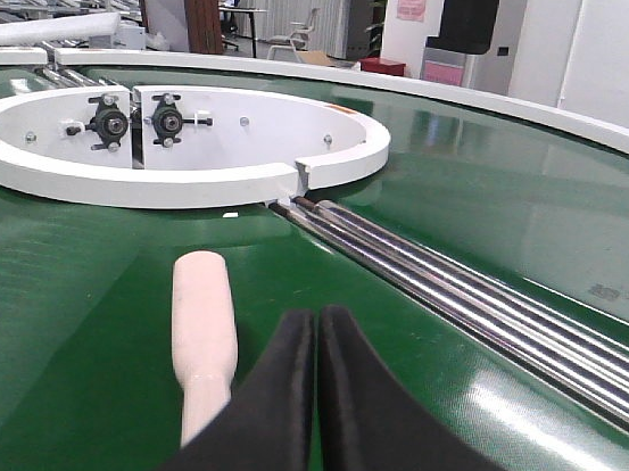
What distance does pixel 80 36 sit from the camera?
6.139 ft

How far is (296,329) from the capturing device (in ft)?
0.355

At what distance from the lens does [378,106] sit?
140.2cm

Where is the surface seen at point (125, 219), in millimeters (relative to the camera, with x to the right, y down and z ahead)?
(-204, -18, 606)

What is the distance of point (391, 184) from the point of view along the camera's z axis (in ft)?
2.703

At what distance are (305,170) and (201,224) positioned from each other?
0.551 ft

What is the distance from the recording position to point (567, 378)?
42.3 centimetres

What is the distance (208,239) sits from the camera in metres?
0.583

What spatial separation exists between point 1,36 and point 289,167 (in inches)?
59.37

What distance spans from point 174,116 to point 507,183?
0.647m

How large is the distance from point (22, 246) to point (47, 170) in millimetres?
124

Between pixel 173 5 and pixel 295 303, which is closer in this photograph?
pixel 295 303

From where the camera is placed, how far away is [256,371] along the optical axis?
0.296 feet

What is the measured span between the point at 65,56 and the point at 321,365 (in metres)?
1.586

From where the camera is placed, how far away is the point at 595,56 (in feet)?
11.058

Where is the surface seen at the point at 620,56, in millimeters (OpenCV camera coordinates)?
(1789, -1051, 3277)

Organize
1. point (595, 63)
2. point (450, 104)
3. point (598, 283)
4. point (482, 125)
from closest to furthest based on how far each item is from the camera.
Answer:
point (598, 283) → point (482, 125) → point (450, 104) → point (595, 63)

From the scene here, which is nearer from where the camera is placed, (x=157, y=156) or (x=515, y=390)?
(x=515, y=390)

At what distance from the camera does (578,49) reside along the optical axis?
3423mm

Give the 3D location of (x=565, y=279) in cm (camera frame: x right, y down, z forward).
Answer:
(25.7, 4.4, 58.3)

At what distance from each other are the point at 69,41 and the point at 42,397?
6.009 feet

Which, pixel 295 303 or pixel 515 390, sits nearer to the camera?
pixel 515 390

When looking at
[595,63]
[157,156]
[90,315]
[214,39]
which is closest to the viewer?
[90,315]
